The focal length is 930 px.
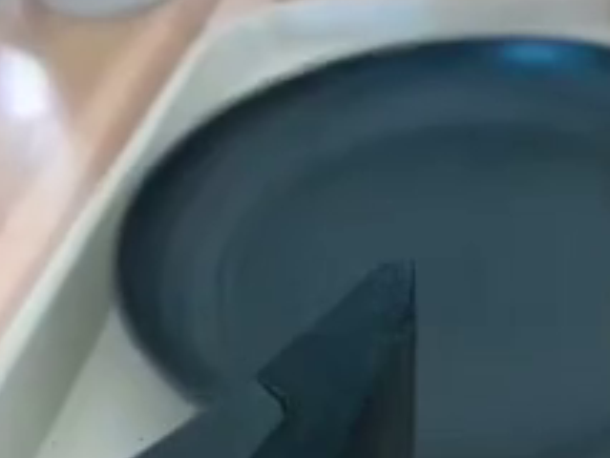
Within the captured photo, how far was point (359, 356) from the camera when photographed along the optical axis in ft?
0.26

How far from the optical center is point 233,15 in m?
0.58

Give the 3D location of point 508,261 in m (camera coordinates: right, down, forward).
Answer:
(0.076, 0.012, 0.338)

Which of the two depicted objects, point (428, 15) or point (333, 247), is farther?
point (428, 15)

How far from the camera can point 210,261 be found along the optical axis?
1.147ft

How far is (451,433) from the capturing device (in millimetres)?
274

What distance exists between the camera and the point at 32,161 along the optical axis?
0.46 metres

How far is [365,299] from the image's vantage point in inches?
3.69

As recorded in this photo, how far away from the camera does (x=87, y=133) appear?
481mm

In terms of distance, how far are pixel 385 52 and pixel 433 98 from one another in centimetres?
3.2

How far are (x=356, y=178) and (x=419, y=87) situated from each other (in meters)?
0.06

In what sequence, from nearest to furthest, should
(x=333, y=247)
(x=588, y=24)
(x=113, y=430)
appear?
(x=113, y=430) → (x=333, y=247) → (x=588, y=24)

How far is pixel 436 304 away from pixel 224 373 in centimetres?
7.8

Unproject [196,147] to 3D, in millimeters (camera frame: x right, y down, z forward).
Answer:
(-43, -34, 382)

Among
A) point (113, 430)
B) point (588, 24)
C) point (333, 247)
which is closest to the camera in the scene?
point (113, 430)

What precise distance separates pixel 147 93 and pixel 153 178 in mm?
158

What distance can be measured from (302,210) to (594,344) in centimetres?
13.6

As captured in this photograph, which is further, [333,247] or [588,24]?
[588,24]

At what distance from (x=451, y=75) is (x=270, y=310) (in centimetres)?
15.8

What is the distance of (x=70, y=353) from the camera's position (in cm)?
33.4

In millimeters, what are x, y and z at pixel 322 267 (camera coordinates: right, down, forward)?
(8, 14, 351)

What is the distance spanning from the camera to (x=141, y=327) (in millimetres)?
291
